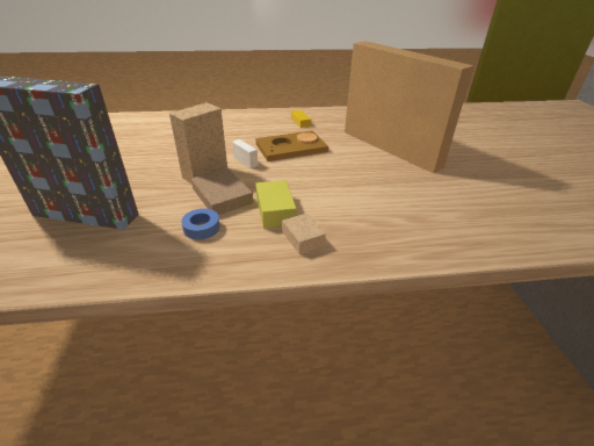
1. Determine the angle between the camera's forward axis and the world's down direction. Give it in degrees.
53
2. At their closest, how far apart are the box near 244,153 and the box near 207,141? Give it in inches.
1.7
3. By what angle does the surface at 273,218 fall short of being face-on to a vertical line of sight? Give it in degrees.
90
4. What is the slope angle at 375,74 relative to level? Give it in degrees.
90
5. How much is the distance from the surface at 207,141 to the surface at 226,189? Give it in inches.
4.1
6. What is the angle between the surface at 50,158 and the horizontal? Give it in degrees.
90
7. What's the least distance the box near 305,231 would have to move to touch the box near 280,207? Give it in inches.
0.3
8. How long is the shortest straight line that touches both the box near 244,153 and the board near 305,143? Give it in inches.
1.0
